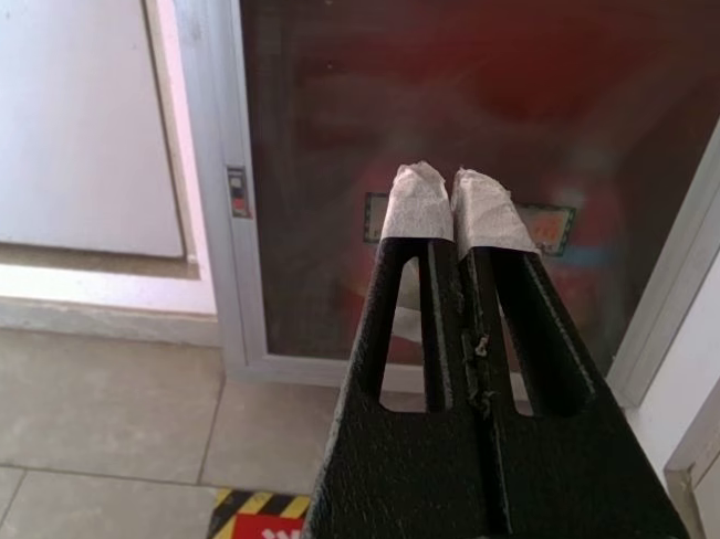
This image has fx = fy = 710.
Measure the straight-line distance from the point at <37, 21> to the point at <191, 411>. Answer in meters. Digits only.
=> 0.73
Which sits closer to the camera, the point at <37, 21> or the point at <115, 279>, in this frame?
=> point at <37, 21>
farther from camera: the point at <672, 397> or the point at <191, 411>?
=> point at <191, 411>
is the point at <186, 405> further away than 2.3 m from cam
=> no
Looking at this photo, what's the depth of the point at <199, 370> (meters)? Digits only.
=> 1.45
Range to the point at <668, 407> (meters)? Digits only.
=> 1.12
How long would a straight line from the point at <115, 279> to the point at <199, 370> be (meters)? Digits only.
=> 0.24
